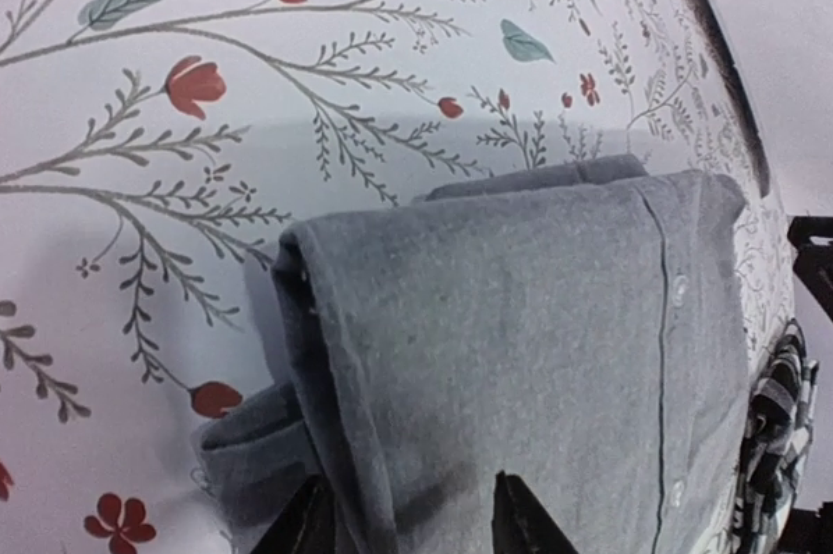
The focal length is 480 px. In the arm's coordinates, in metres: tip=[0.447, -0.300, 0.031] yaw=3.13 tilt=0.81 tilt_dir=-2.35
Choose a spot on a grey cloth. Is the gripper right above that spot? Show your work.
Grey cloth: pixel (545, 336)
Where the gripper would land: (413, 494)
Error right in the image ≈ 0.033 m
Error up in the image ≈ 0.034 m
Image right, in the arm's axes = (cos(yaw), sin(yaw)) = (cos(3.13), sin(3.13)) = (-1.000, 0.012)
Image up, in the arm's axes = (-sin(yaw), cos(yaw)) = (-0.012, -1.000)
Move = error right · image right + error up · image up = 0.033 · (-1.000, 0.012) + 0.034 · (-0.012, -1.000) = (-0.033, -0.034) m
Goal = tip + move = (0.447, -0.300) + (-0.033, -0.034) = (0.414, -0.334) m
Length of the move = √((-0.033)² + (-0.034)²) = 0.047 m
Lined up (within 0.02 m)? 0.047 ≥ 0.02, so no
